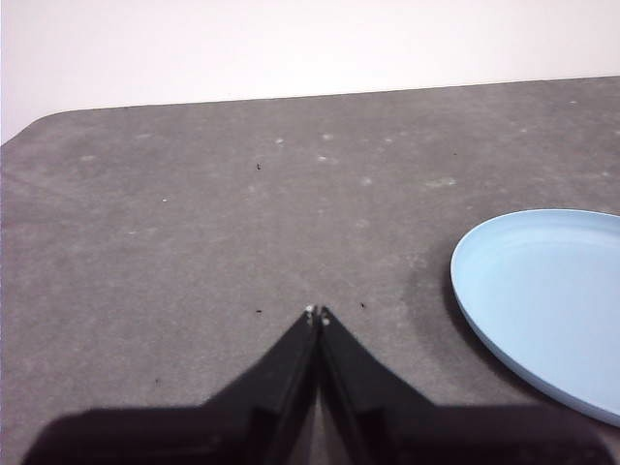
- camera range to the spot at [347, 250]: 36.3cm
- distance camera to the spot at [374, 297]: 31.4cm
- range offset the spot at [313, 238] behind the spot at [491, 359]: 11.4cm
